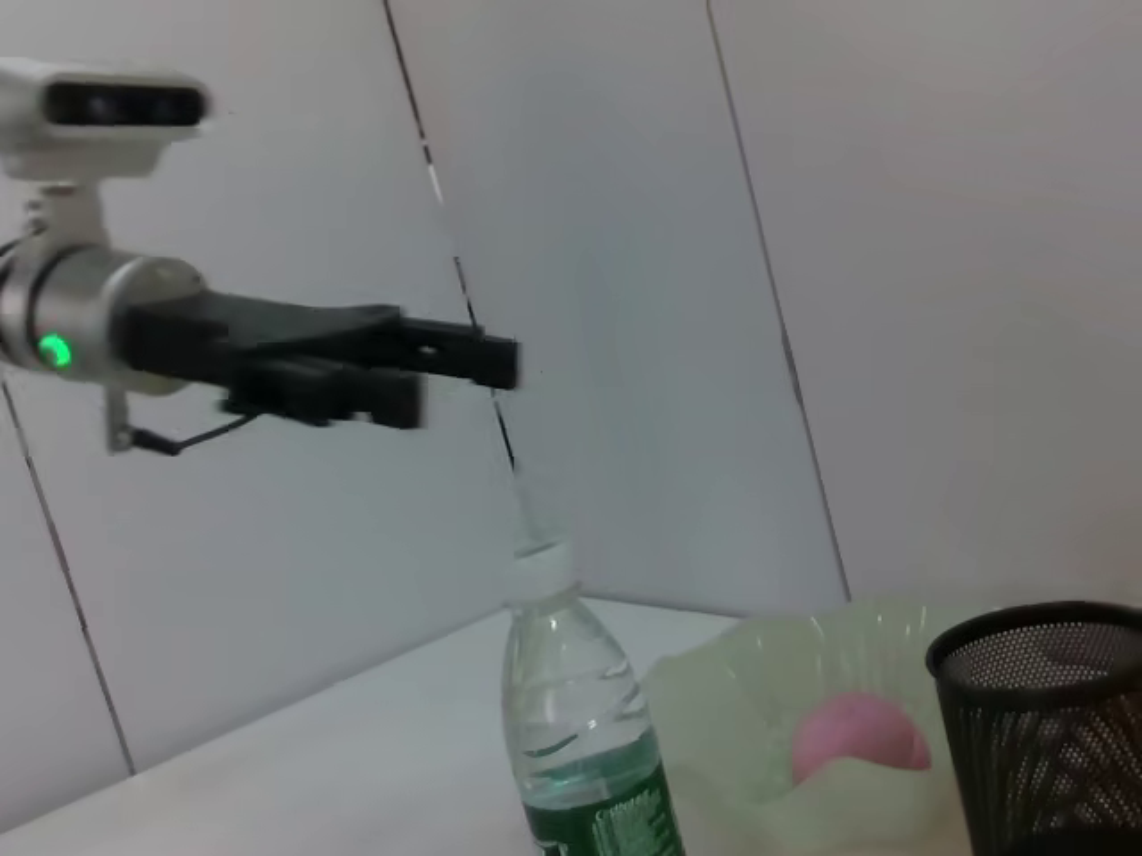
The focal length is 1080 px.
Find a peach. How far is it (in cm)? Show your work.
Pixel: (860, 739)
Endpoints: (792, 741), (918, 727)
Size in the image = √((918 - 792)² + (741 - 727)²) = 127 px
Actual size ≈ 5.9 cm
Depth = focal length × actual size / size in the image = 1080 × 5.9 / 127 = 50.2 cm
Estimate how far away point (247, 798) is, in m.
0.74
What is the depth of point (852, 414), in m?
0.69
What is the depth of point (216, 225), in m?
0.91
